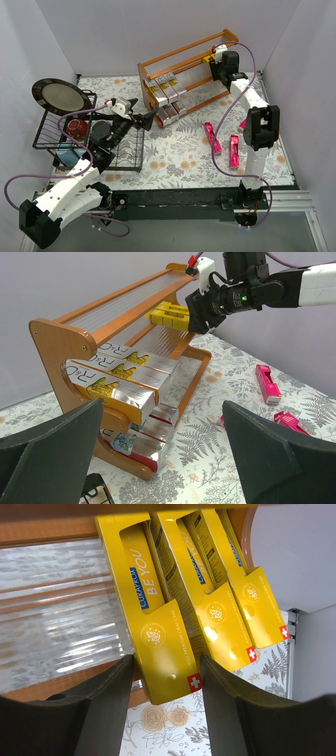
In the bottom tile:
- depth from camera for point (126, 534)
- 14.9 cm
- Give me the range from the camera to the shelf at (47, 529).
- 15.8 cm
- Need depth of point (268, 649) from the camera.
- 39.3 cm
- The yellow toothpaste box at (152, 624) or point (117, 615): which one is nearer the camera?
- the yellow toothpaste box at (152, 624)
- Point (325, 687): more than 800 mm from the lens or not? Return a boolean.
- false
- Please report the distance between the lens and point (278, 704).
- 6.3 cm
